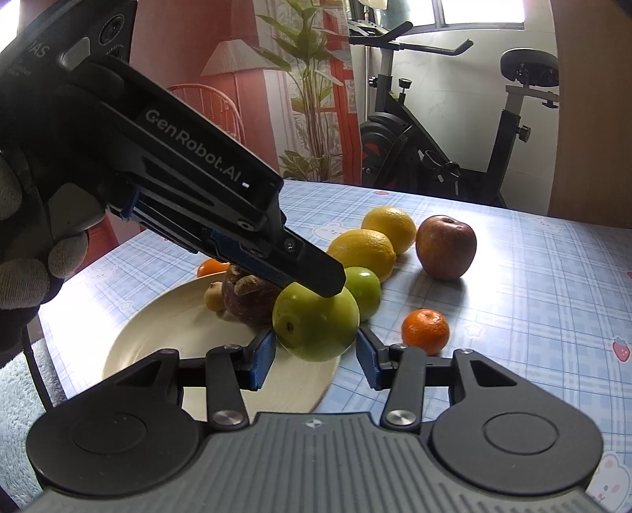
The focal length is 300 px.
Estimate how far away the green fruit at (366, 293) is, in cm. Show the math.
Physical span ≈ 4.1 cm
Endpoints: (354, 266), (375, 313)
Apparent span = √((375 - 354)² + (313 - 266)²) = 51 px
Distance = focal length × physical span / apparent span = 300 × 4.1 / 51 = 24.1 cm
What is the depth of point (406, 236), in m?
0.300
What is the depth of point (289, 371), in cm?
20.6
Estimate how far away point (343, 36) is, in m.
0.920
